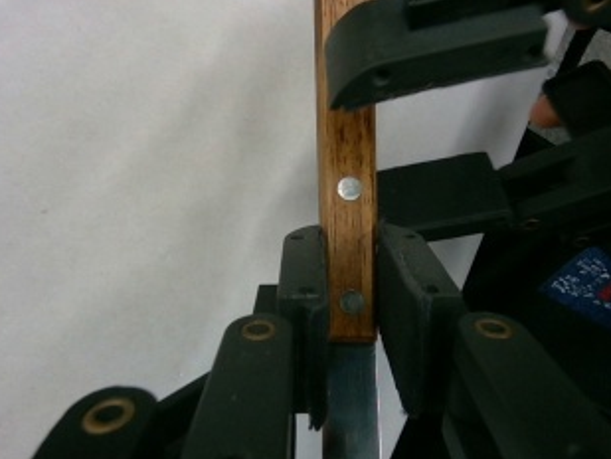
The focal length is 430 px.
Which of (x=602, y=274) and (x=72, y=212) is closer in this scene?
(x=72, y=212)

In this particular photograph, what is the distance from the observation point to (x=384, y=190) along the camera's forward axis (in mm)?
130

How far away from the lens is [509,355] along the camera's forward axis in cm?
6.0

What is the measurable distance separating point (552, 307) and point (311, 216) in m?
0.132

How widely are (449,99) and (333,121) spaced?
4.93 inches

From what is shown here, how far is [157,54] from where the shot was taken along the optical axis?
0.546 ft

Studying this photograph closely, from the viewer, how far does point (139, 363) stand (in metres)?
0.137

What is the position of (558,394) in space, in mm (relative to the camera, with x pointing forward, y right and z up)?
(53, 32, -21)

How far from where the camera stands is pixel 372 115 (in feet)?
0.303

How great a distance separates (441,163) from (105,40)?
132 millimetres

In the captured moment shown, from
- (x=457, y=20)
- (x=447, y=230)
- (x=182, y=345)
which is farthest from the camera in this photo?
(x=182, y=345)

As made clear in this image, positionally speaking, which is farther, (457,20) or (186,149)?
(186,149)

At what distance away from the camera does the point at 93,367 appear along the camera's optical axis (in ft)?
0.439

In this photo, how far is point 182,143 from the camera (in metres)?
0.160

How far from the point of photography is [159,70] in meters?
0.165

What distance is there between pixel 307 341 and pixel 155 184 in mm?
103

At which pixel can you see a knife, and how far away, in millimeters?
[345,192], 91 millimeters

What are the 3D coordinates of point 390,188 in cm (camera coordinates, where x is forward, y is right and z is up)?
(12.9, 2.6, 1.2)
